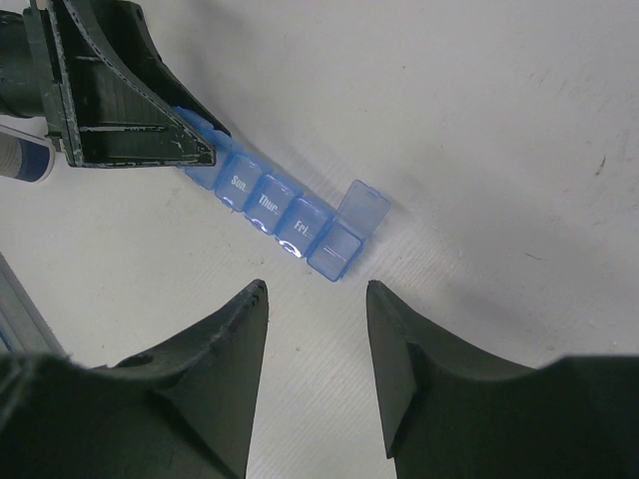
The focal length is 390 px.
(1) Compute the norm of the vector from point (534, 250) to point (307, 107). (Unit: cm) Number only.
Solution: 20.1
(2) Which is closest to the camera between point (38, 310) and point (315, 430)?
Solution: point (315, 430)
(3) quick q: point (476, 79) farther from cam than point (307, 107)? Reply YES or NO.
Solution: NO
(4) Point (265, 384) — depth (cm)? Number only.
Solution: 30.6
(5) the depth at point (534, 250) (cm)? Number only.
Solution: 24.8
